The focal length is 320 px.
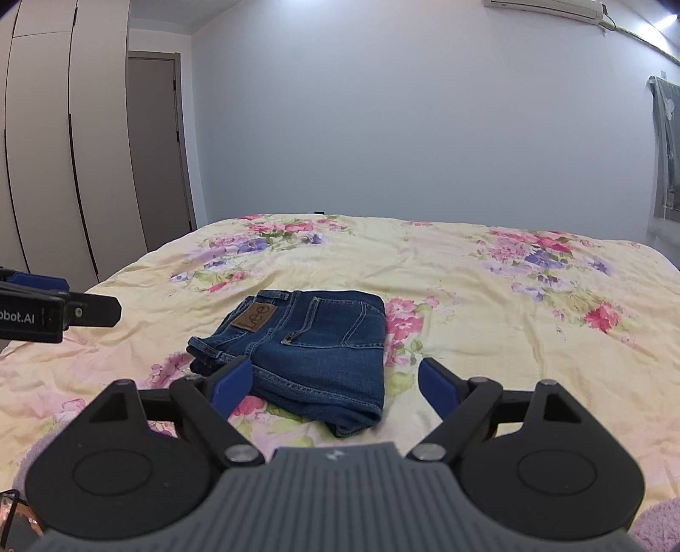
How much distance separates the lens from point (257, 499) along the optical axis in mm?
43

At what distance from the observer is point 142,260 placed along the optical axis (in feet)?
2.55

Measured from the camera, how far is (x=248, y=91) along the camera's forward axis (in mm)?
2250

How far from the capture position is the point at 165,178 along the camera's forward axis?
244.3 centimetres

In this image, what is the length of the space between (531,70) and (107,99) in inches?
103.48

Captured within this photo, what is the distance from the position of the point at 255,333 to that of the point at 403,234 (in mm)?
608

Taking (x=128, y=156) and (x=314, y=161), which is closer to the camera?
(x=128, y=156)

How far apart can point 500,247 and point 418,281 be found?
12.27 inches

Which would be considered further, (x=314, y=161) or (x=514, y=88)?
(x=314, y=161)

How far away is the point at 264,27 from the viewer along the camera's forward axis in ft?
6.37

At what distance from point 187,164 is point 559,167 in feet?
10.10

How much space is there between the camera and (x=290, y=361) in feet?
1.23

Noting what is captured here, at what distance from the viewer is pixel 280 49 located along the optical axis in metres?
1.99

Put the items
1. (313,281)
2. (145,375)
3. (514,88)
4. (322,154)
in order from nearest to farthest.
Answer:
(145,375) → (313,281) → (514,88) → (322,154)

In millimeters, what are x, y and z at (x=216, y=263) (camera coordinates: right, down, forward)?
(-316, -60, 799)

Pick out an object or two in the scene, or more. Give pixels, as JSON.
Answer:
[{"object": "air conditioner", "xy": [548, 8]}]

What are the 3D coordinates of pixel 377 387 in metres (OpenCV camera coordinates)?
(0.049, 0.121, 0.365)

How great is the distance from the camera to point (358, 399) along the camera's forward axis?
0.35m
